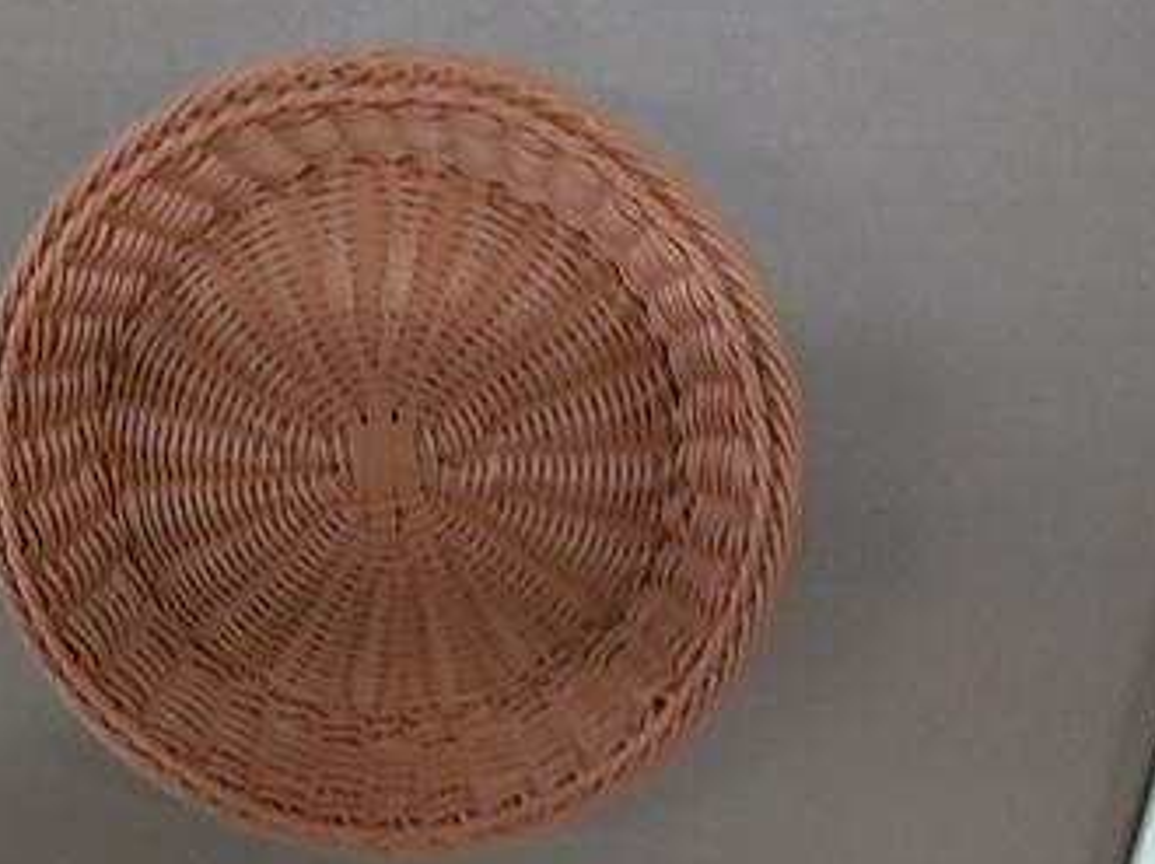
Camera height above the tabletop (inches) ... 20.5
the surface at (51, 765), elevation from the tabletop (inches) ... 0.0
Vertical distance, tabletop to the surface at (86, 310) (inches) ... 1.1
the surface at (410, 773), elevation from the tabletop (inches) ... 1.2
